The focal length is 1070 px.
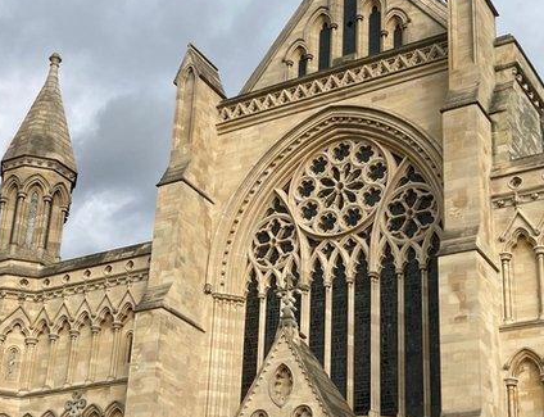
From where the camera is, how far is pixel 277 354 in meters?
23.1

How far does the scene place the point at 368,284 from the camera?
86.6 feet

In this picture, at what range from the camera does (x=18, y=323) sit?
3065 centimetres

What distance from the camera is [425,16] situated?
29459mm

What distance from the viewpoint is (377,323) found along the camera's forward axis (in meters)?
25.7

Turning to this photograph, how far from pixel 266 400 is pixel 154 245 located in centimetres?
661

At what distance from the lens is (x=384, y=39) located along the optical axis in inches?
1185

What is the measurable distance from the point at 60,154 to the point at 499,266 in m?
15.1

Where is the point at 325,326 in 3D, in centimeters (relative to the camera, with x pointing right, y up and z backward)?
(132, -293, -2643)

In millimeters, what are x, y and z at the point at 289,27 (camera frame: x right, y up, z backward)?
(498, 5331, -32075)

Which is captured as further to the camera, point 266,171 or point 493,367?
point 266,171

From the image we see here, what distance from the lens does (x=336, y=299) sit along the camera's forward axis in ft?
87.8

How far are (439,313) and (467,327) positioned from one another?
1.05 metres

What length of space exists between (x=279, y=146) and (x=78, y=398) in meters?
8.58

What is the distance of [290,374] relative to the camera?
22.8m

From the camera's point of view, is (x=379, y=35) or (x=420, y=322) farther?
(x=379, y=35)

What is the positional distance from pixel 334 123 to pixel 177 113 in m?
4.41

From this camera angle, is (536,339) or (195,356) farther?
(195,356)

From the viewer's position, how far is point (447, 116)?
81.1 ft

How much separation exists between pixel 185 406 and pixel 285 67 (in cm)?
1067

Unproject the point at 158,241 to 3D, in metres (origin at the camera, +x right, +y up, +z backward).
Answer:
(-2.95, -0.87, -27.65)
